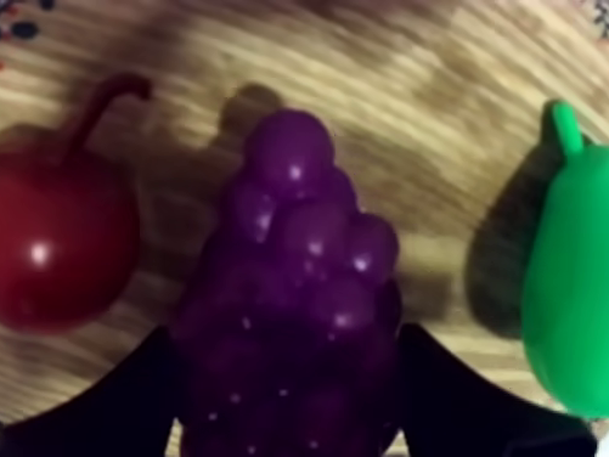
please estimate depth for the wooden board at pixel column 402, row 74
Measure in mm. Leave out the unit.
125
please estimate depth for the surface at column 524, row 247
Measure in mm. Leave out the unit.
152
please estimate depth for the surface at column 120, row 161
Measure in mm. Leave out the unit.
122
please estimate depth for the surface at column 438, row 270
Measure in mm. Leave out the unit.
151
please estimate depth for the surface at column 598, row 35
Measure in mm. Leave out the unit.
120
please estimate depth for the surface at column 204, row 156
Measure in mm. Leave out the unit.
126
